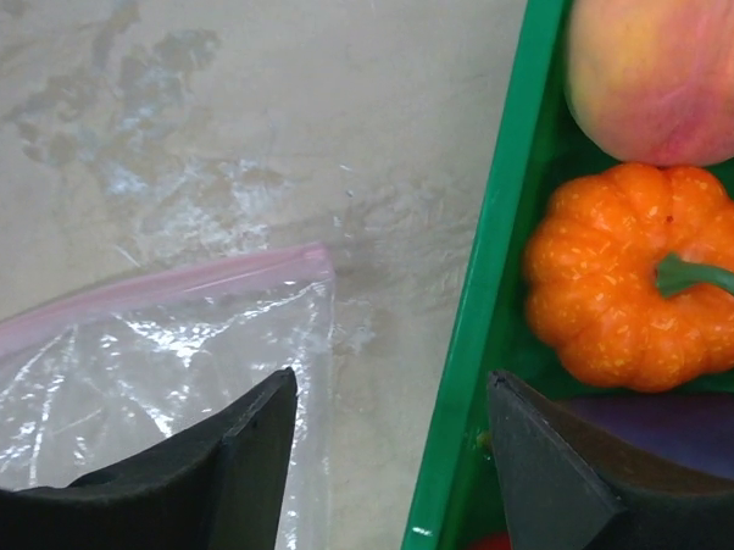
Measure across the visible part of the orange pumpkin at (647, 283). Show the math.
Physical size ≈ 7.4 cm
Opposite edges: (640, 390), (656, 168)
Size in pixels = √((656 − 640)² + (390 − 168)²) = 223 px
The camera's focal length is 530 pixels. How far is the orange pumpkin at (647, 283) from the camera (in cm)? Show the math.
Distance = focal length × physical size / size in pixels = 530 × 7.4 / 223 = 17.6 cm
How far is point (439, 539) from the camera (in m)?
0.175
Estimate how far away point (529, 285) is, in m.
0.193
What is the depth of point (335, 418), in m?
0.246
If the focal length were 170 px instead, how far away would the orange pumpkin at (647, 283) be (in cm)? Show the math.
Distance = focal length × physical size / size in pixels = 170 × 7.4 / 223 = 5.6 cm
